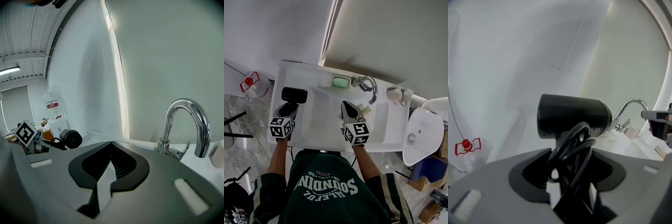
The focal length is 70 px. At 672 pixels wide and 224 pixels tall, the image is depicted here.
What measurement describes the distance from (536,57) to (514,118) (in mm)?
261

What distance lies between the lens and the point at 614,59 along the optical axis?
0.373 metres

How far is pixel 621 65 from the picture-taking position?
0.392 m

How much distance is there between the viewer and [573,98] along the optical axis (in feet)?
0.357

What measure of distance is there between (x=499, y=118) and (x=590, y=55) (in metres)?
0.505

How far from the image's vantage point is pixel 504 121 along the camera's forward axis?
11.11 inches

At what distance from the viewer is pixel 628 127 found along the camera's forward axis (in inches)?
17.31

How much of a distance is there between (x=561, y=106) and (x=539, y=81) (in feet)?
0.791

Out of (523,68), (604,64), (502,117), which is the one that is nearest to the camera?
(523,68)

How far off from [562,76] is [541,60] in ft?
0.363

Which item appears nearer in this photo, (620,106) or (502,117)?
(502,117)

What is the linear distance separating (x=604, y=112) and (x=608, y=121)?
1.8 cm

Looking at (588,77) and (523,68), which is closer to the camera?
(523,68)

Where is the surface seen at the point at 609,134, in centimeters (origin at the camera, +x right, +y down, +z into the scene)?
(27.8, 12.4, 34.8)

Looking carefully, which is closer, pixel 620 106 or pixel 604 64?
pixel 604 64

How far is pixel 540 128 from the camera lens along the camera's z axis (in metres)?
0.101

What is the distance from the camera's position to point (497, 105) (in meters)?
0.306

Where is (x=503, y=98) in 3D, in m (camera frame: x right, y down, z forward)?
(-0.266, -0.064, 0.299)

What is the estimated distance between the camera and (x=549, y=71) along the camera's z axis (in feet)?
0.908

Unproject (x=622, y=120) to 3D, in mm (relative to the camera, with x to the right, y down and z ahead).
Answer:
(646, 90, 601)

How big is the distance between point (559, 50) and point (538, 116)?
0.293m

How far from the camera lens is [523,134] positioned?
0.780 feet

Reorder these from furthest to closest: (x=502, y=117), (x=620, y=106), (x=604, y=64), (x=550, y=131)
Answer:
(x=620, y=106)
(x=604, y=64)
(x=502, y=117)
(x=550, y=131)
